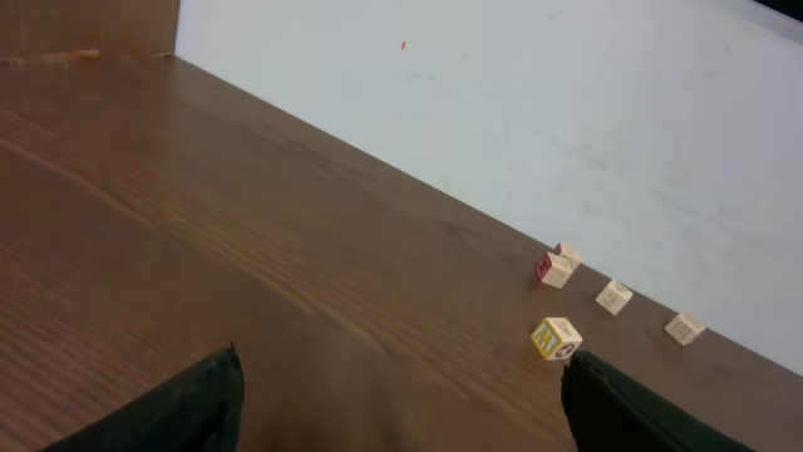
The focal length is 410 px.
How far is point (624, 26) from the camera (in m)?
0.49
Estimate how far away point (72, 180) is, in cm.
35.2
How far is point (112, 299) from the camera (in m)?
0.27
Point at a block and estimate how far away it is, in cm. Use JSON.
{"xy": [556, 338], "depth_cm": 39.2}
